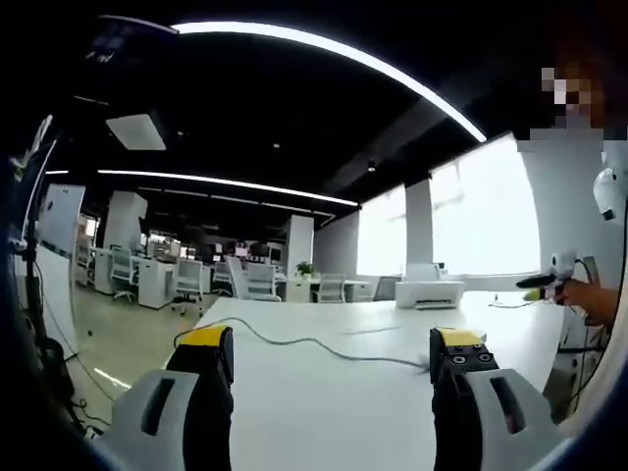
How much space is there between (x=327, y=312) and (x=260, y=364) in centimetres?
65.7

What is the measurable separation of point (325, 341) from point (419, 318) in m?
0.521

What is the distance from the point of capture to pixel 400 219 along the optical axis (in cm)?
377.3

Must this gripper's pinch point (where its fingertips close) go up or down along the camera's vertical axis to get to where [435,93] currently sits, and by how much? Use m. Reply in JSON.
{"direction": "up", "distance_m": 1.385}

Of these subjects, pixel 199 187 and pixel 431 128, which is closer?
pixel 431 128

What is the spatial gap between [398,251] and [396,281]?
92.4cm

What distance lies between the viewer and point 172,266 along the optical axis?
116.96 inches

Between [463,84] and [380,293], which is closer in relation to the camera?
[463,84]

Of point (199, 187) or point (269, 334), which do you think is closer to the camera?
point (269, 334)

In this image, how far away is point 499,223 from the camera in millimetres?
1921

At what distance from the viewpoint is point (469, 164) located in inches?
94.10

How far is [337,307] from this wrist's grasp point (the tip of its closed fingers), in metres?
1.054

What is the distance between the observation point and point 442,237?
9.191ft

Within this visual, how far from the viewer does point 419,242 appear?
319.9cm

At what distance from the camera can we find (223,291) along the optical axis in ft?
15.768

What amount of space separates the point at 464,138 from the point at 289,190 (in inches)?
136.67

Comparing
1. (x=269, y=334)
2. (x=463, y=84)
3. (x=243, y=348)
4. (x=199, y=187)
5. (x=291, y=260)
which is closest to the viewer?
(x=243, y=348)

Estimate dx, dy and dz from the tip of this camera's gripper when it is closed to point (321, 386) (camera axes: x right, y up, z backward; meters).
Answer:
(-0.009, -0.202, -0.153)

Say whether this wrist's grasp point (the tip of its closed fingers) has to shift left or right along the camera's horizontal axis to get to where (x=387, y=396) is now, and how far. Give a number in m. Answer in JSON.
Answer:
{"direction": "right", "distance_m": 0.094}

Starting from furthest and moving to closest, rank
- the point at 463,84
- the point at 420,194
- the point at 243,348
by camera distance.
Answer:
the point at 420,194 → the point at 463,84 → the point at 243,348

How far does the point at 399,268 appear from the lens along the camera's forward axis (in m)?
3.598

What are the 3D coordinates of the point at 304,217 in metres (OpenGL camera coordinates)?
(-0.702, 0.530, -6.181)

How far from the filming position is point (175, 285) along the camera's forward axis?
253.3 centimetres

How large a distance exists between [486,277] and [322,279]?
246.4 cm

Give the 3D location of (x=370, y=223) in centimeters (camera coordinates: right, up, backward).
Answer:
(98.2, 27.2, -471.9)

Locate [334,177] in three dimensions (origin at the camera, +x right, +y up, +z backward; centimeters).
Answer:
(11.8, 112.1, -390.0)

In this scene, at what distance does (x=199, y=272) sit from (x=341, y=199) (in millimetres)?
3399
